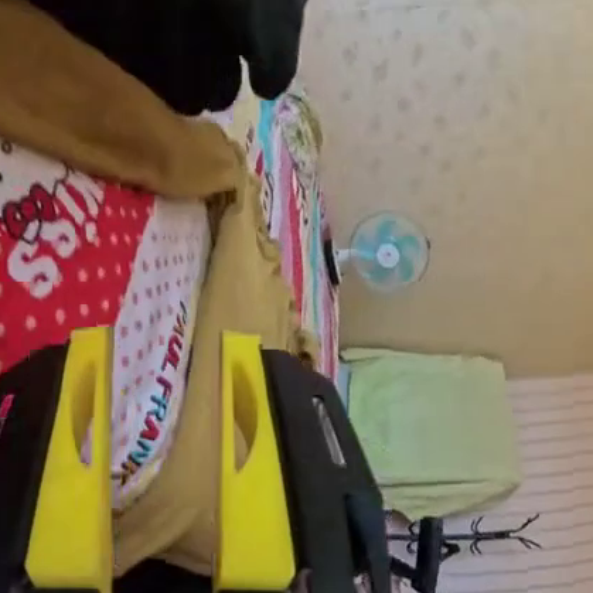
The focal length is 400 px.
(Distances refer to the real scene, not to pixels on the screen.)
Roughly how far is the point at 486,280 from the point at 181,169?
2013mm

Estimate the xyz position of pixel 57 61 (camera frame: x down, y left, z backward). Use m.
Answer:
(-0.128, 0.112, -0.163)

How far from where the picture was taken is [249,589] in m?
0.057

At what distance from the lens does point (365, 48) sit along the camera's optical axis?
1.258 meters

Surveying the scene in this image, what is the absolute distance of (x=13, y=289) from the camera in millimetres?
154

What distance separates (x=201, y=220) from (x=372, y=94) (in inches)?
48.96

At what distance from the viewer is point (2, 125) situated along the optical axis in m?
0.142

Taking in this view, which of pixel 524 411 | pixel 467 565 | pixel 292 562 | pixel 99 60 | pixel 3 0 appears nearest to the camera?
pixel 292 562

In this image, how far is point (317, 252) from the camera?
1.407 m

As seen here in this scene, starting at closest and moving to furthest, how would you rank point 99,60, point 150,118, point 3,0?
point 3,0, point 99,60, point 150,118

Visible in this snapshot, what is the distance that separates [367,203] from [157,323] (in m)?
1.582

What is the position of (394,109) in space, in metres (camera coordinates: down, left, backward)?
(-0.682, -0.392, -1.429)

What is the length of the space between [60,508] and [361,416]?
225.5 centimetres

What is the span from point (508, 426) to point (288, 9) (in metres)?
2.489

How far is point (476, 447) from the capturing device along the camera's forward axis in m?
2.091

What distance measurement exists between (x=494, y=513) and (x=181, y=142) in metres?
2.507

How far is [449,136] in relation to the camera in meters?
1.487

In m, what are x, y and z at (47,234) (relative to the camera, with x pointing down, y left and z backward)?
(-0.035, 0.123, -0.174)

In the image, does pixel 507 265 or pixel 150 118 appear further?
pixel 507 265

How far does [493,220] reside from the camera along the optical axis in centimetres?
174.5

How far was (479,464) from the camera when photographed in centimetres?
203.5

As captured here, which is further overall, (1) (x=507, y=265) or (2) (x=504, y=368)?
(2) (x=504, y=368)

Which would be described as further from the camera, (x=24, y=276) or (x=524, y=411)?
(x=524, y=411)
